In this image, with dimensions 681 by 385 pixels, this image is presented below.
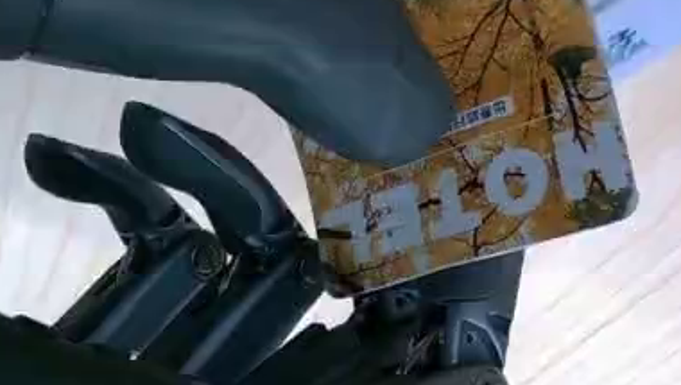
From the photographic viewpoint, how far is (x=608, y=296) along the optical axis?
24.2 centimetres

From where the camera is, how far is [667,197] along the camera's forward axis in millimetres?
210

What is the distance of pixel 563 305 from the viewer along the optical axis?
246 mm

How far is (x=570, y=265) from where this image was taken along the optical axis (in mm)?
232

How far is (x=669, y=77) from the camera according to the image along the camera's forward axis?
0.181 meters
